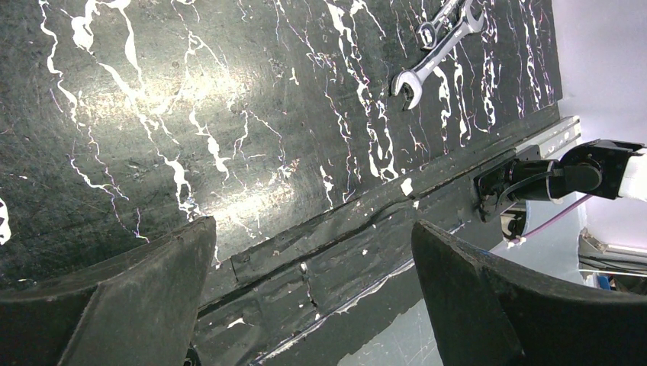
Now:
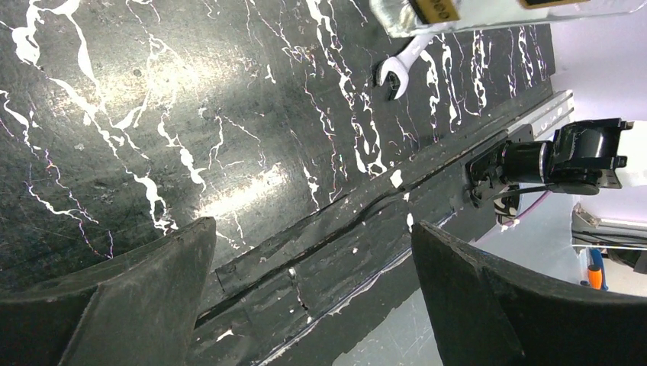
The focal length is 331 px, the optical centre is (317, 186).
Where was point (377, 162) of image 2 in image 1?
[389, 167]
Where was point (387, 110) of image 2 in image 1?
[401, 119]
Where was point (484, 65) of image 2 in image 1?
[494, 85]
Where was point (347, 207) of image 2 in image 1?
[359, 209]
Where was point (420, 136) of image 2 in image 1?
[431, 147]
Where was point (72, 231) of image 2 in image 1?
[104, 205]
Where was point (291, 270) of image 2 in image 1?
[303, 265]
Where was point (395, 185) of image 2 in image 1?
[405, 193]
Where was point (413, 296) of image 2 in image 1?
[419, 303]
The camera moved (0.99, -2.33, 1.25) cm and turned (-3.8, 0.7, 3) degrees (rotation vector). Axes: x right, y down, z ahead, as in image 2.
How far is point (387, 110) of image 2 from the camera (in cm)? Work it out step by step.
In image 1: (401, 119)
Lens distortion: small
With the camera's turn undone = (401, 119) rotated by (3.8, -0.7, -3) degrees = (394, 92)
Parallax in y = 92 - 110 = -18 px
Pixels from centre = 92 - 186 = -94 px
Depth = (focal length × move down - pixels from centre × move ahead) / parallax = (331 × (-2.33) - (-94) × 1.25) / (-18) = (-771.23 - (-117.5)) / (-18) = -653.73 / (-18) = 36.3 cm
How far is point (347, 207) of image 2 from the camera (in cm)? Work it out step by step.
In image 1: (359, 209)
Lens distortion: small
With the camera's turn undone = (359, 209) rotated by (3.8, -0.7, -3) degrees = (355, 185)
Parallax in y = 185 - 207 = -22 px
Pixels from centre = 185 - 186 = -1 px
Depth = (focal length × move down - pixels from centre × move ahead) / parallax = (331 × (-2.33) - (-1) × 1.25) / (-22) = (-771.23 - (-1.25)) / (-22) = -769.98 / (-22) = 35.0 cm
